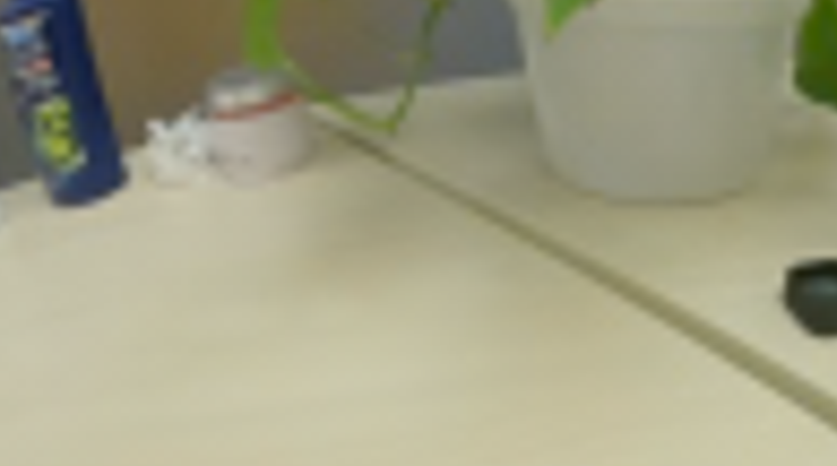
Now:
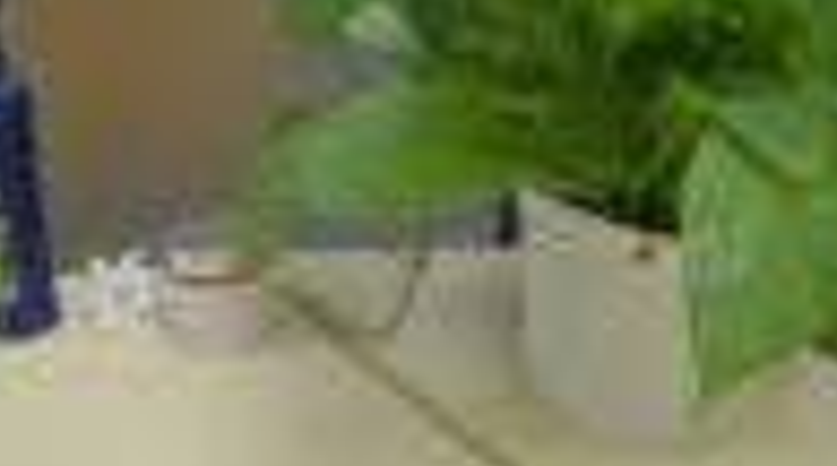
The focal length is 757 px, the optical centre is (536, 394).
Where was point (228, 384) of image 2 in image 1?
[272, 198]
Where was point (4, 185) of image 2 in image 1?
[63, 69]
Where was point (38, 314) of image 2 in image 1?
[107, 179]
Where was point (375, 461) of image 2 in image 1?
[394, 235]
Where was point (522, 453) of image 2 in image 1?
[532, 216]
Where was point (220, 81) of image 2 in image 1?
out of view
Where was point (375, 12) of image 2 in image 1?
out of view
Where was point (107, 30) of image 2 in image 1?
out of view
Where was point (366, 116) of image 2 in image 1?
out of view
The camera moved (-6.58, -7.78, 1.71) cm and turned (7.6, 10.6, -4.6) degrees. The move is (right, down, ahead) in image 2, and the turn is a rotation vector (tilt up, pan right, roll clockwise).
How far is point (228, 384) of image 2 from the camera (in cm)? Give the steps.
In image 1: (272, 198)
Lens distortion: too large to triangulate
Estimated depth ~ 41.7 cm
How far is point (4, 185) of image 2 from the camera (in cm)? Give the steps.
In image 1: (63, 69)
Lens distortion: too large to triangulate
Estimated depth ~ 36.2 cm
